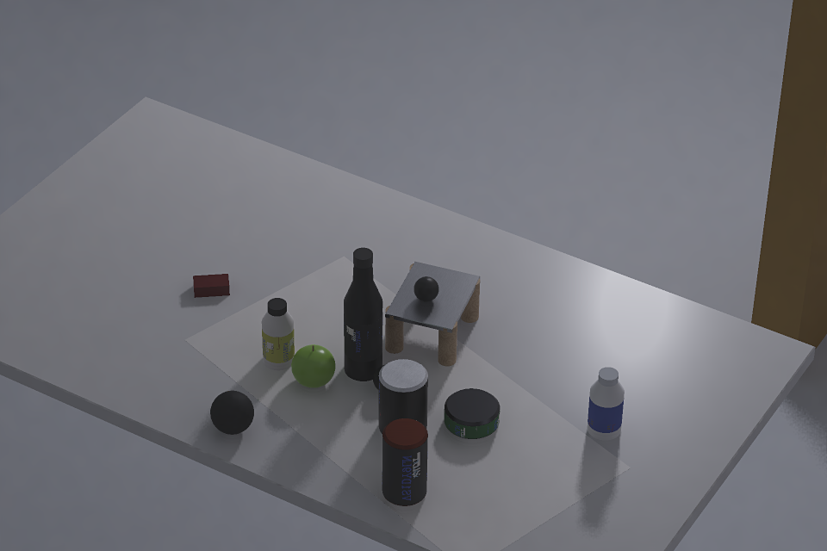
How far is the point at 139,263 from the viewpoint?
13.055ft

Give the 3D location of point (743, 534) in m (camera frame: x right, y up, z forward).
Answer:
(0.629, -0.493, 4.575)

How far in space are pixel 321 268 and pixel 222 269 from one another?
16.4cm

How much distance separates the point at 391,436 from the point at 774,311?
5.127 ft

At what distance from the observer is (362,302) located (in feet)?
12.014

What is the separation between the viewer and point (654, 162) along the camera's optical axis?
5506mm

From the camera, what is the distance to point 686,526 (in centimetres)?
352.7

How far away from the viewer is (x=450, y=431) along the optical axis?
3.659 meters

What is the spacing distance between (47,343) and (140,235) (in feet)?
1.009

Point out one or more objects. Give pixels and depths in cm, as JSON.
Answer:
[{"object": "can", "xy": [471, 413], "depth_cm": 364.7}, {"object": "bottle", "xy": [277, 336], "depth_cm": 372.8}]

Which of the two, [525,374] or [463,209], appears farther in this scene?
[463,209]

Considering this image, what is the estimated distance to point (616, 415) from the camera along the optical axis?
3629mm

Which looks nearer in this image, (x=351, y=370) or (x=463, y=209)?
(x=351, y=370)

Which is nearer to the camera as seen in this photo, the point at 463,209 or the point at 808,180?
the point at 808,180

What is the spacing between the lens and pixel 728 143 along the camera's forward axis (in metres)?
5.567

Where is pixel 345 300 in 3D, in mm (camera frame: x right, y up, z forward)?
(-104, -38, 3681)

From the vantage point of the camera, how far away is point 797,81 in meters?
4.493

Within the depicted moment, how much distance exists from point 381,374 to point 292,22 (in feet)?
8.141
